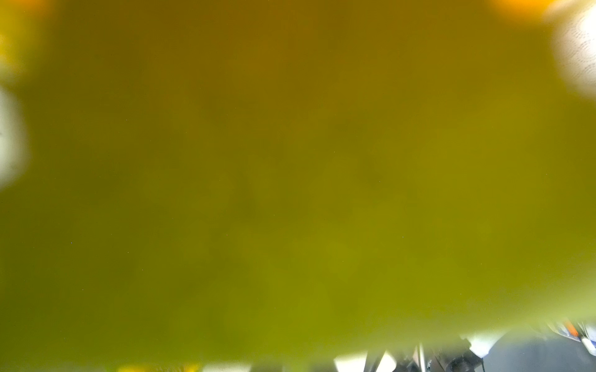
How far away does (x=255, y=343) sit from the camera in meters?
0.064

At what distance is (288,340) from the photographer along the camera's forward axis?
0.222 ft

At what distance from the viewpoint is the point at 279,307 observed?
0.066 meters

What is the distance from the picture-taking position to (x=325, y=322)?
0.069 meters

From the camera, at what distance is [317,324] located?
0.225 ft

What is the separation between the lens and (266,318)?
2.59 inches
